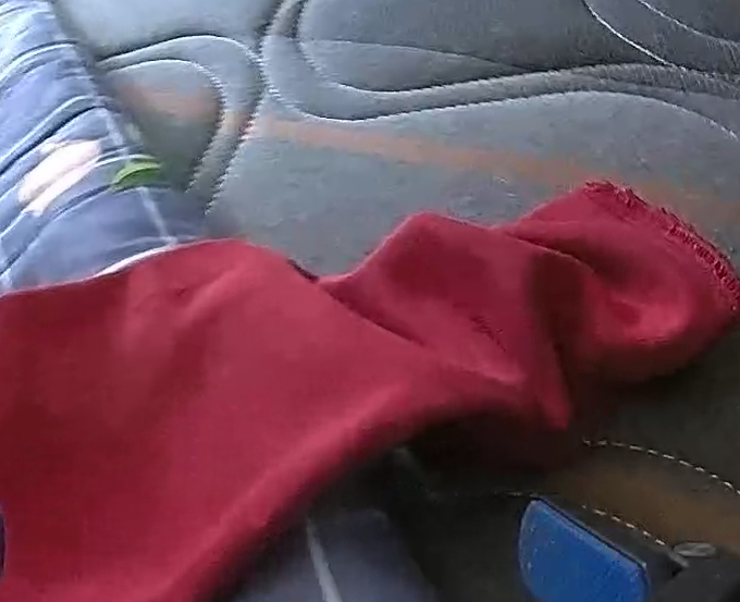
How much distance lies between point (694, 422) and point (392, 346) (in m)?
0.095

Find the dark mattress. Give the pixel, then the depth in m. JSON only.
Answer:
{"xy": [473, 9], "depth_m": 0.382}

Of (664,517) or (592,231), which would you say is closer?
(664,517)

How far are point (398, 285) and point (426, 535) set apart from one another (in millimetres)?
71

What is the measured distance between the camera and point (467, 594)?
0.682 ft

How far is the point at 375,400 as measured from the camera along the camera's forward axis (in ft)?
0.630

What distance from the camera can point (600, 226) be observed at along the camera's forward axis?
23.7 centimetres

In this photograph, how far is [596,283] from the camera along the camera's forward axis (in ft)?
0.739

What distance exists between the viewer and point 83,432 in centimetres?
23.1

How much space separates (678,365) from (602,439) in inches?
1.25

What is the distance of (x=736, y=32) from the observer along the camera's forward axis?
0.315m

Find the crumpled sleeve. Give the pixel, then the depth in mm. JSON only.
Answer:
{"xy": [365, 357], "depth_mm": 203}

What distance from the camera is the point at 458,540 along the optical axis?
21.8 cm

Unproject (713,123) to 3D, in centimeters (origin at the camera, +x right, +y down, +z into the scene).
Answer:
(13.5, -6.8, 28.9)

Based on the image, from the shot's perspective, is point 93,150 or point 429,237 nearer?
point 429,237

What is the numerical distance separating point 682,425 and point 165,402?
0.498 feet

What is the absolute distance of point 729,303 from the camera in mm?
210

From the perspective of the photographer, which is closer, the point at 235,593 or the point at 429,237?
the point at 235,593

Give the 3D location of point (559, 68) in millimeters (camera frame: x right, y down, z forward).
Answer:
(85, -101, 337)
